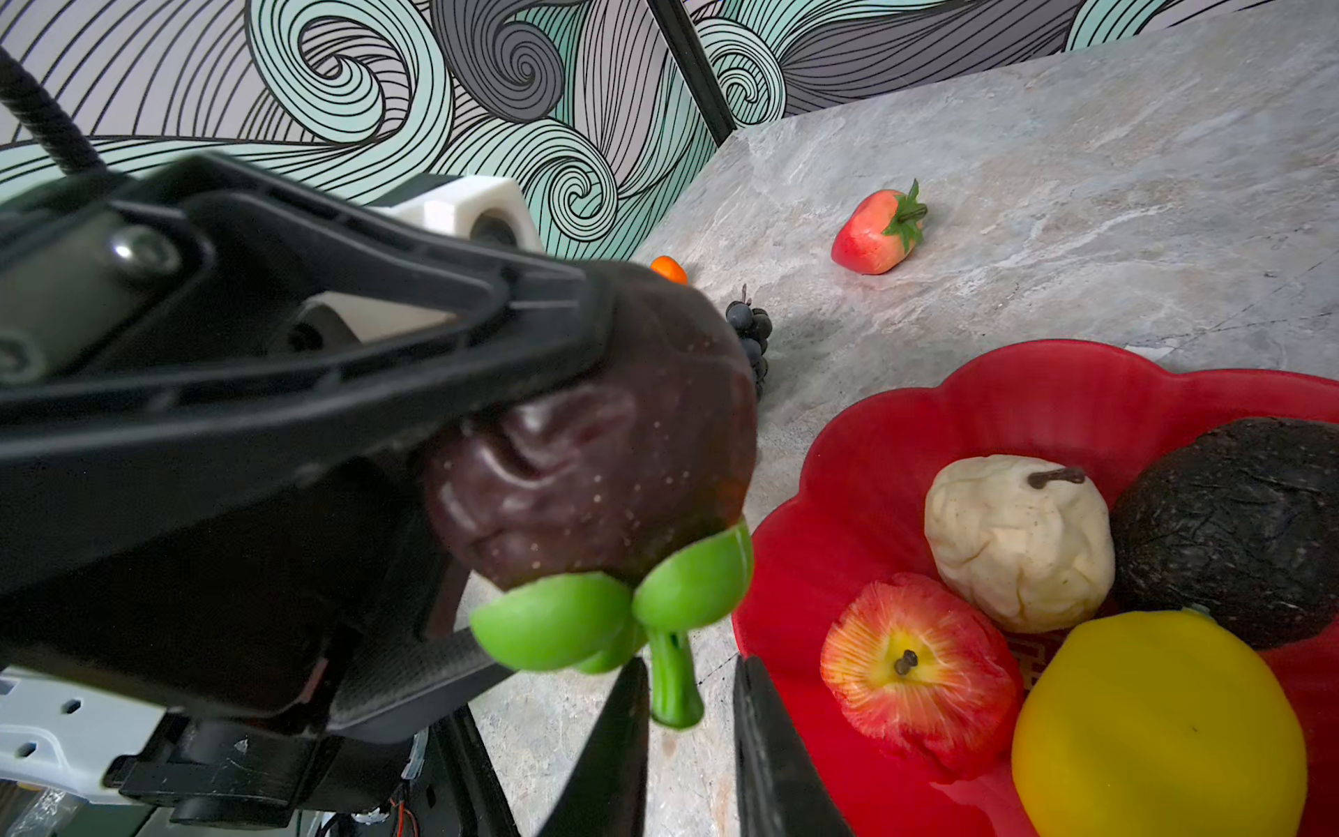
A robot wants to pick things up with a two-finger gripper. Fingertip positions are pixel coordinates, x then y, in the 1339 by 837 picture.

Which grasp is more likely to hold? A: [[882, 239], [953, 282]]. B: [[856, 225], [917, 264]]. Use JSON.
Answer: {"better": "B", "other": "finger_hits_object"}

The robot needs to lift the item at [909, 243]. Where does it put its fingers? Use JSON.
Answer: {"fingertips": [[835, 279], [936, 213]]}

